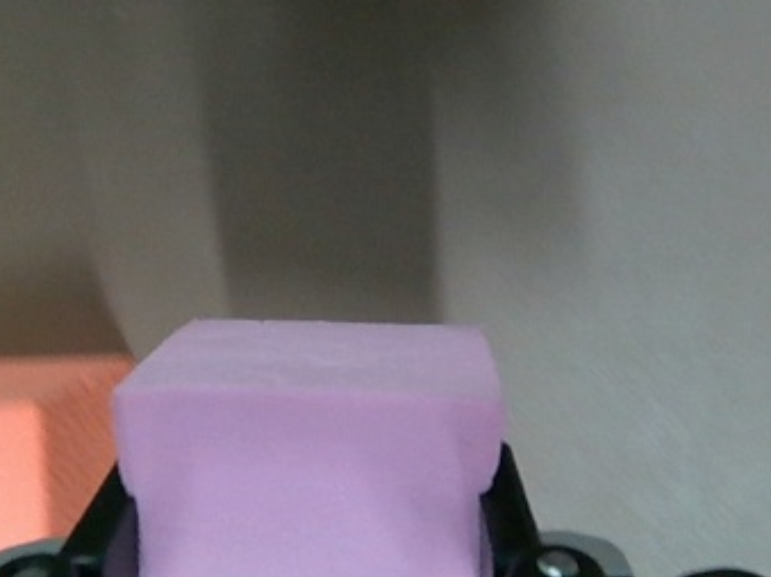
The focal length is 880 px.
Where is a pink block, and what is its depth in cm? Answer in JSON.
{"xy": [308, 464], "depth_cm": 13.7}
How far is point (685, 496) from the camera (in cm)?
26.2
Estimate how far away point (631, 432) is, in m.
0.265
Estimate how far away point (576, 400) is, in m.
0.268
